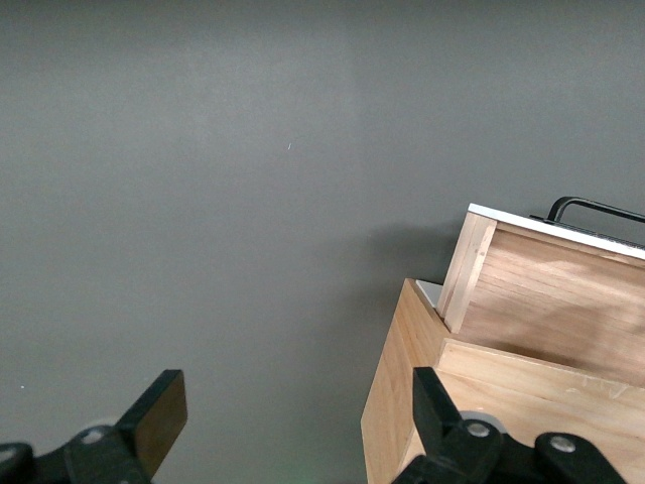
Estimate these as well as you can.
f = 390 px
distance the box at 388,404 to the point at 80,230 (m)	0.505
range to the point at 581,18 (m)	0.500
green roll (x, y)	no green roll visible
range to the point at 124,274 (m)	0.587
